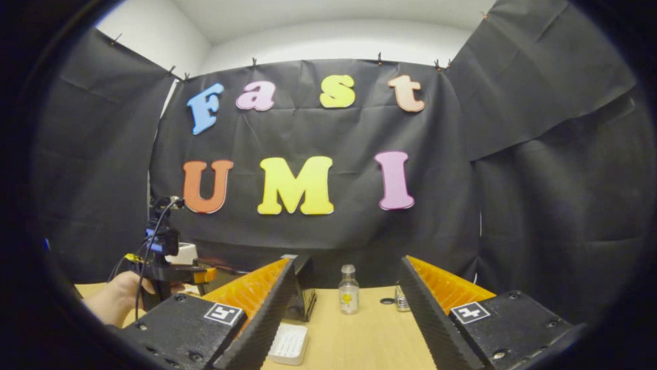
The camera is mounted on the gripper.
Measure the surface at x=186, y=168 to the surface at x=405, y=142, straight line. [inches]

44.1 in

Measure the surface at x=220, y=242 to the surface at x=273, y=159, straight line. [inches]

21.2 in

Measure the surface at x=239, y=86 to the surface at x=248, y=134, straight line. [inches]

14.8 in

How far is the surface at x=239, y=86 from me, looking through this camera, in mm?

1021 mm

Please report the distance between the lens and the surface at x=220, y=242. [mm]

909 mm

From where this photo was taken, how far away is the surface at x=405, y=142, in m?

0.912 m

